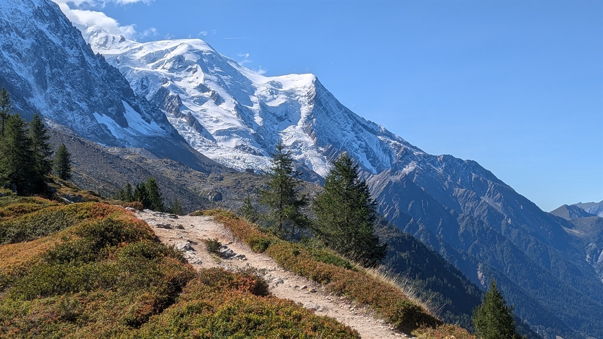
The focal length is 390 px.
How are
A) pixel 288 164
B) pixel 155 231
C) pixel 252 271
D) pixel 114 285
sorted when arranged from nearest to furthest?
pixel 114 285 < pixel 252 271 < pixel 155 231 < pixel 288 164

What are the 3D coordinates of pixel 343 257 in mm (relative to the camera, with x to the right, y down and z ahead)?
(2472, 5237, 23031)

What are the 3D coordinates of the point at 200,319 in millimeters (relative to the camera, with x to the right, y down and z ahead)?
(-2819, 4186, 10836)

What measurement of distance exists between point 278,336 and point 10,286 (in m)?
10.7

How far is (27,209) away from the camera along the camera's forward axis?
2773 cm

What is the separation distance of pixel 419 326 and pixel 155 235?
49.4ft

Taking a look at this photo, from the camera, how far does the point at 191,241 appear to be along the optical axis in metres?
23.0

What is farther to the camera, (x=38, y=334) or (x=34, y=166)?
(x=34, y=166)

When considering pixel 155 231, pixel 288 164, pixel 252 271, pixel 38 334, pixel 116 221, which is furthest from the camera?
pixel 288 164

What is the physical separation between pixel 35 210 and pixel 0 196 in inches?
424

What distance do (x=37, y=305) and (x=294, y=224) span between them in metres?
27.9

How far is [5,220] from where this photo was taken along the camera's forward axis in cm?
2417

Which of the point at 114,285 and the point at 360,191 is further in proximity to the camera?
the point at 360,191

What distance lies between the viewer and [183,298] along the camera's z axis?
12797 millimetres

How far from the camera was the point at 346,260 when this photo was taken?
2112cm

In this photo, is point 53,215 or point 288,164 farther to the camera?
point 288,164

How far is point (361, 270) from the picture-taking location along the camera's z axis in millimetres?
19734

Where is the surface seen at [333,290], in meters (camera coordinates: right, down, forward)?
(1.36, 5.08, 16.33)

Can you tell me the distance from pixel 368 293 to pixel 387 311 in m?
1.29

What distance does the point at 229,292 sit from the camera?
13.4 meters

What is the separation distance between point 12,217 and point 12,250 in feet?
29.2

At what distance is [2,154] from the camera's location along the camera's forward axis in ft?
160

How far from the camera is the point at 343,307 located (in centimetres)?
1526
